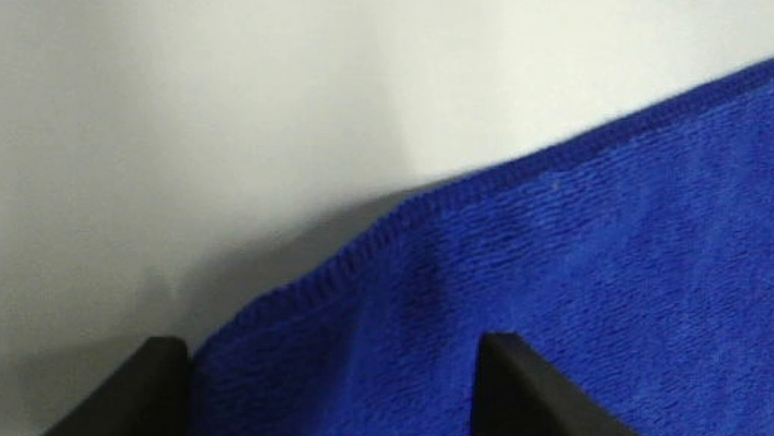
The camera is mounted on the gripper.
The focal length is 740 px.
Centering the tool tip on the towel at (640, 247) calls for a sideways translation of 3.0 inches to the right.
In the pointing direction, the distance still to close between the jaws and the towel at (640, 247) is 2.3 inches.
